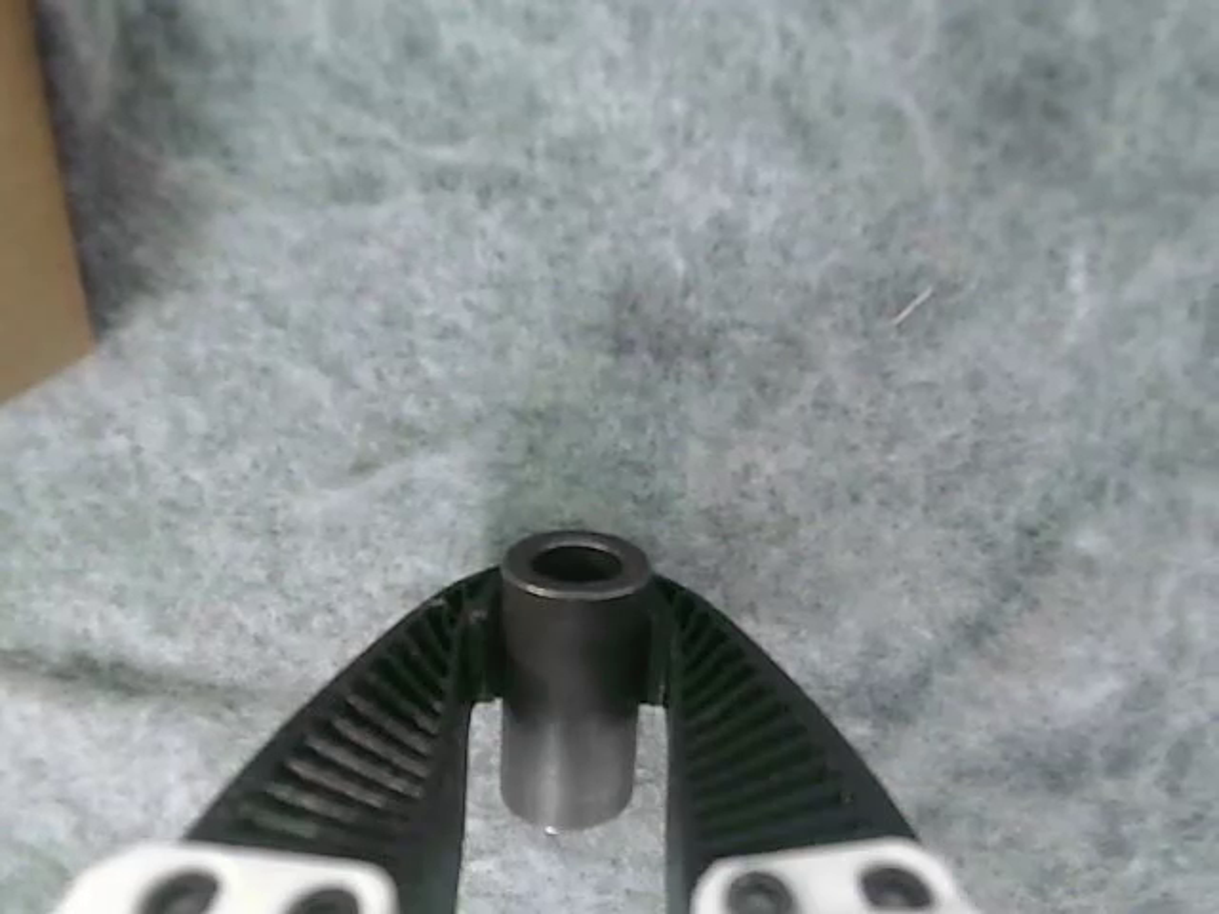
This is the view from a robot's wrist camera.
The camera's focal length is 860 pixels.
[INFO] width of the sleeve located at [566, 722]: 0.8 in
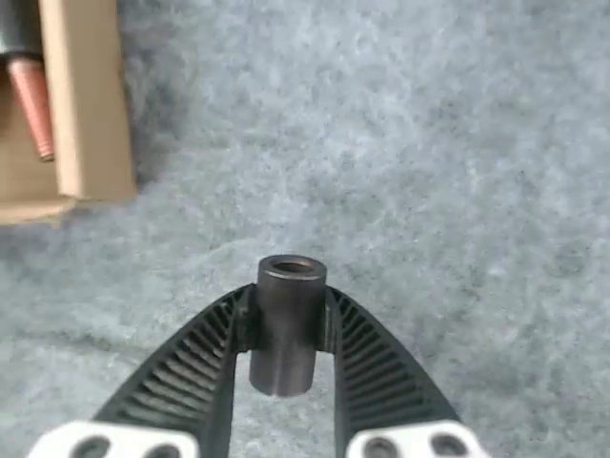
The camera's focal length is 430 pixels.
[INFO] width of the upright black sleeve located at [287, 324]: 0.7 in
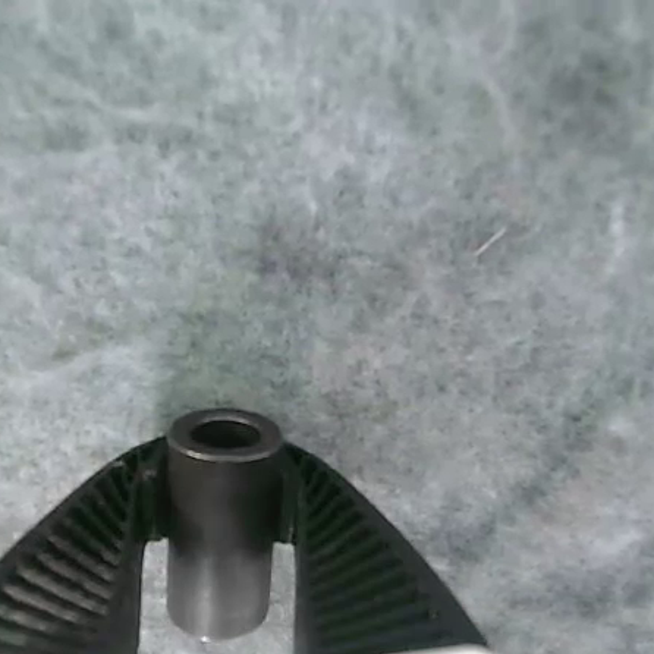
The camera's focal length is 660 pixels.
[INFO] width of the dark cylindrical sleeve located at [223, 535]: 0.7 in
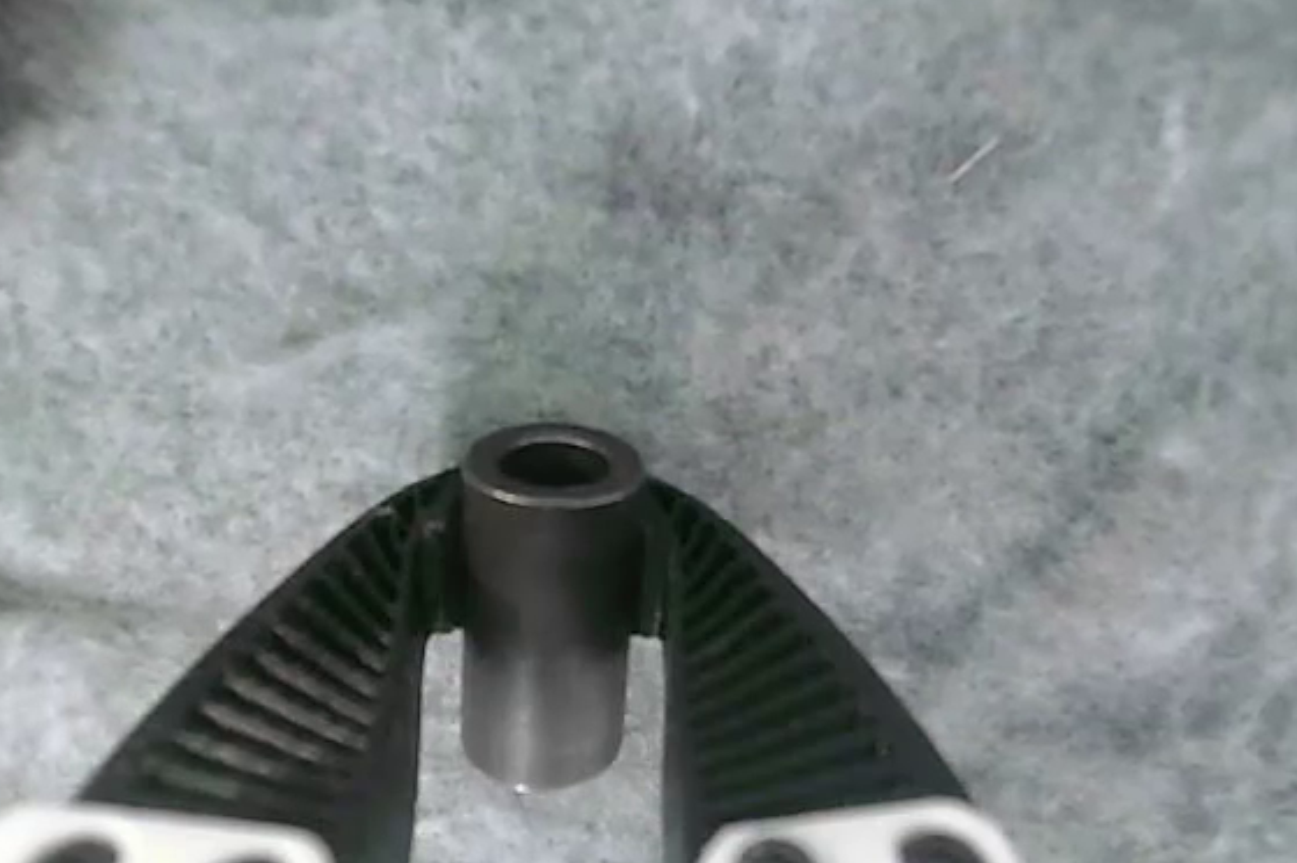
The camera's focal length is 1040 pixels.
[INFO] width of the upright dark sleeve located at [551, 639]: 0.7 in
